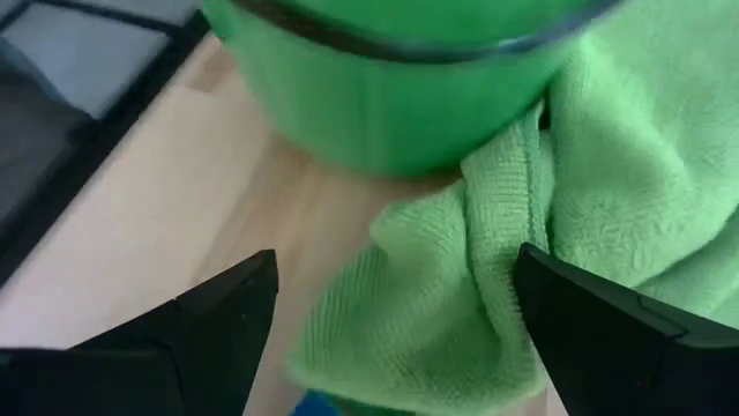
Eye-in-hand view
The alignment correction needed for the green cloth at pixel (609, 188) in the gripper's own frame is 59 mm to the right and 22 mm up.
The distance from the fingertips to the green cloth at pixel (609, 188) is 63 mm.
